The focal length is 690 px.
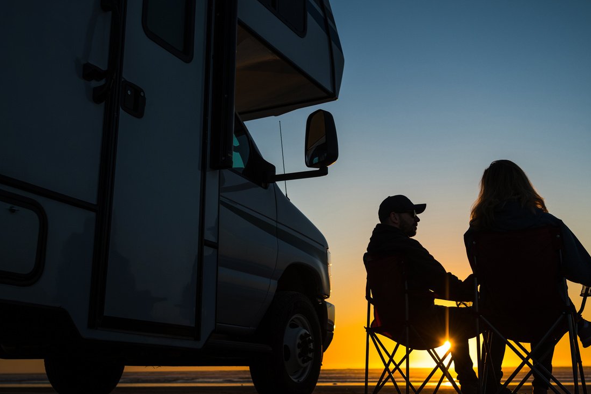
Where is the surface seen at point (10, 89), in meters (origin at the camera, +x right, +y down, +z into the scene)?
(-1.09, -0.41, 2.70)

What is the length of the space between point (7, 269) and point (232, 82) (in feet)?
6.06

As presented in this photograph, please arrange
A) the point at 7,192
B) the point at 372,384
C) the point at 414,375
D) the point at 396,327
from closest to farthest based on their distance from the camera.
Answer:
1. the point at 7,192
2. the point at 396,327
3. the point at 372,384
4. the point at 414,375

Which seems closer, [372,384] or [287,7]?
[287,7]

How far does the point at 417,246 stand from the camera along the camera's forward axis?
4574 millimetres

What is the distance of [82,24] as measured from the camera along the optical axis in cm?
306

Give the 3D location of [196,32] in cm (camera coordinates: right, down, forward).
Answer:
(-55, -91, 389)

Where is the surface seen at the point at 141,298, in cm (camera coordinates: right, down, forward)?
(-74, 49, 332)

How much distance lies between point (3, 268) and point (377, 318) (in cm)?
275

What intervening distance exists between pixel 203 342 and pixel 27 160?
152cm

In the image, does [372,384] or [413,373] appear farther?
[413,373]

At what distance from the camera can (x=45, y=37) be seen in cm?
287

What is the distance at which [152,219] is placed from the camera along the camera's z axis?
3431mm

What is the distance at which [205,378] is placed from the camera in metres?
22.8

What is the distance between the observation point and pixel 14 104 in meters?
2.71

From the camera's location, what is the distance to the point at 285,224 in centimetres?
508

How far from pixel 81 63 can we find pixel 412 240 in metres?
2.46

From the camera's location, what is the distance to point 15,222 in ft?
8.75

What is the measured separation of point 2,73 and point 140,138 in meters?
0.83

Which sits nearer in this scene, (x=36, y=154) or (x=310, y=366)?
(x=36, y=154)

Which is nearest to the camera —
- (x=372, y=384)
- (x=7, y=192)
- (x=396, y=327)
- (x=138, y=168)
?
(x=7, y=192)

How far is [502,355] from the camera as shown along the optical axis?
14.3ft

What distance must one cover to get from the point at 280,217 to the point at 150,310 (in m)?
1.77
